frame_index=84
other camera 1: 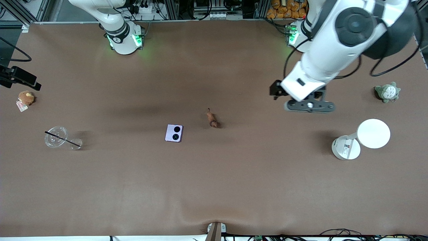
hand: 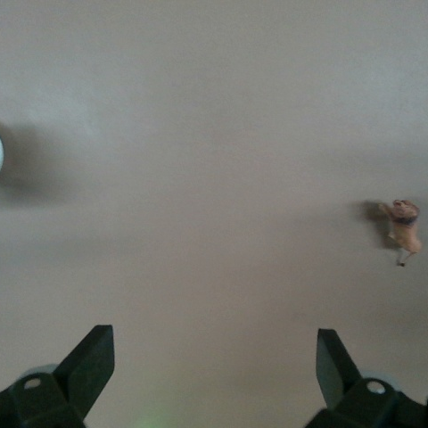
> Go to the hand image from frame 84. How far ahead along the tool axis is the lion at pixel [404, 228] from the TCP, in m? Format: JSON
{"estimate_m": 0.330}
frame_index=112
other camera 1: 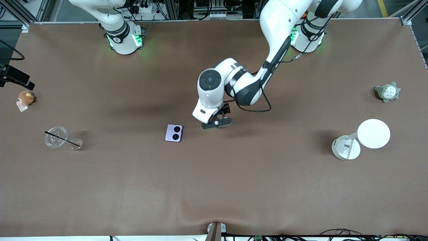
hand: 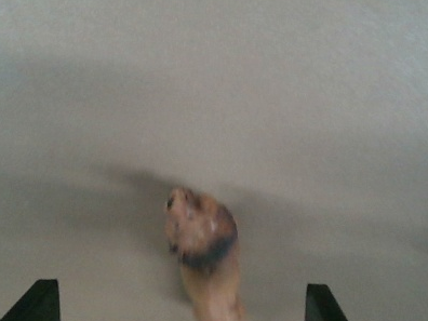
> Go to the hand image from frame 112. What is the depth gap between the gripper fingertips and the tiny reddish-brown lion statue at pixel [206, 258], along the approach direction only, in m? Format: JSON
{"estimate_m": 0.023}
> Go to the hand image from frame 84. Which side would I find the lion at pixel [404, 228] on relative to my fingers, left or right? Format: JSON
{"estimate": "right"}
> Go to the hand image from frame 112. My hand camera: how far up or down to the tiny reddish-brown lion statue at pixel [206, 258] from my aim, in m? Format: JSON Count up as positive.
{"up_m": 0.012}
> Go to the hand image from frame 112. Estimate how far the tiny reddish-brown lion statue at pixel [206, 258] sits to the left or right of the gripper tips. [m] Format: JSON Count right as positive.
{"right_m": 0.009}
